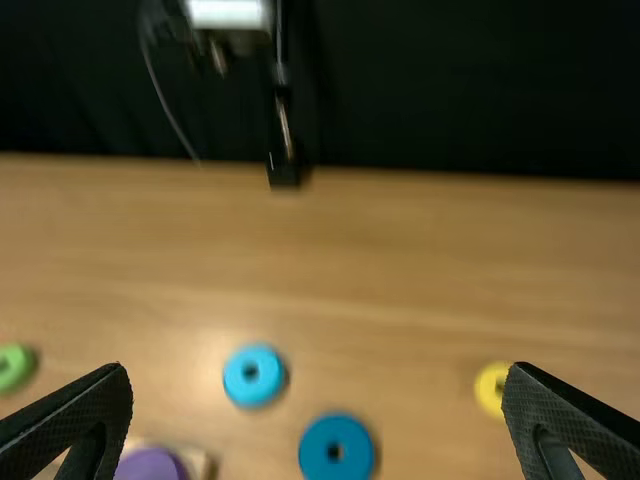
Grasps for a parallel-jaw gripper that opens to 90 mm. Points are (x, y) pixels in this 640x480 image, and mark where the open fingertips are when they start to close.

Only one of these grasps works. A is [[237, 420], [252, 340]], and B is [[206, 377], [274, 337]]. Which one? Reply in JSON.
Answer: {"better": "A", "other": "slips"}

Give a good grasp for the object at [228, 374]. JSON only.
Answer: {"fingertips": [[220, 403], [288, 354]]}

